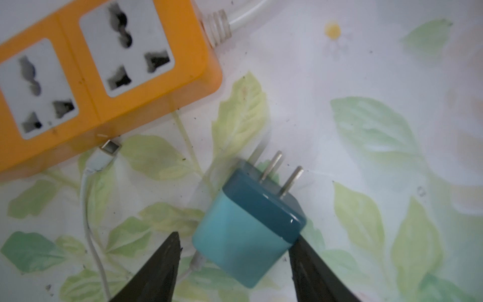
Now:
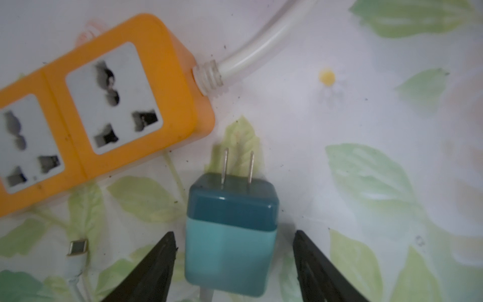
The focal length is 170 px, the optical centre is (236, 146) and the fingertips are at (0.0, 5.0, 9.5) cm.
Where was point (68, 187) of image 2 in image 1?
[82, 132]
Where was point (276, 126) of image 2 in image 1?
[282, 81]
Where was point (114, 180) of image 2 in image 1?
[124, 138]
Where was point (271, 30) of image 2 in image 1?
out of view
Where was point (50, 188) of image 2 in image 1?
[64, 133]
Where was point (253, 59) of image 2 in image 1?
[261, 9]
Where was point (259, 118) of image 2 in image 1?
[265, 73]
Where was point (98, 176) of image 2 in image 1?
[111, 120]
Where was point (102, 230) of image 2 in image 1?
[111, 190]
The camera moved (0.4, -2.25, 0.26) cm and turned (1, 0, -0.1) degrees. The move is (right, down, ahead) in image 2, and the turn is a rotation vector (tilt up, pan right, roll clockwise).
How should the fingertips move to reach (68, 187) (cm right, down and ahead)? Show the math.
Same point in image 1: (82, 132)
Lens distortion: small
Corrected for the turn = (82, 132) rotated by (-1, 0, 0.1) degrees = (82, 135)
Disparity in y = 135 − 187 = -52 px
Pixels from centre = 135 − 146 = -11 px
Depth = (focal length × move down − pixels from centre × move ahead) ÷ disparity = (170 × (-2.25) − (-11) × 0.26) ÷ (-52) = (-382.5 − (-2.86)) ÷ (-52) = -379.64 ÷ (-52) = 7.3 cm
Right of the camera = (x − centre x) × depth ÷ focal length = (68 − 236) × 7.3 ÷ 170 = -7.2 cm
Down from the camera = (y − centre y) × depth ÷ focal length = (187 − 146) × 7.3 ÷ 170 = 1.8 cm
From the fingertips = (right, down, depth) − fingertips = (-7.2, 1.8, 7.3) − (0.0, 5.0, 9.5) = (-7.2, -3.2, -2.2) cm
Between the fingers? no
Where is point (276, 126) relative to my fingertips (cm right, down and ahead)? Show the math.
Same point in image 1: (282, 81)
Lens distortion: small
Corrected for the turn = (282, 81) rotated by (-1, 0, 0.1) degrees = (282, 84)
Disparity in y = 84 − 126 = -42 px
Pixels from centre = 84 − 146 = -62 px
Depth = (focal length × move down − pixels from centre × move ahead) ÷ disparity = (170 × (-2.25) − (-62) × 0.26) ÷ (-42) = (-382.5 − (-16.12)) ÷ (-42) = -366.38 ÷ (-42) = 8.7 cm
Right of the camera = (x − centre x) × depth ÷ focal length = (276 − 236) × 8.7 ÷ 170 = 2.0 cm
Down from the camera = (y − centre y) × depth ÷ focal length = (126 − 146) × 8.7 ÷ 170 = -1.0 cm
From the fingertips = (right, down, depth) − fingertips = (2.0, -1.0, 8.7) − (0.0, 5.0, 9.5) = (2.0, -6.0, -0.8) cm
Between the fingers? no
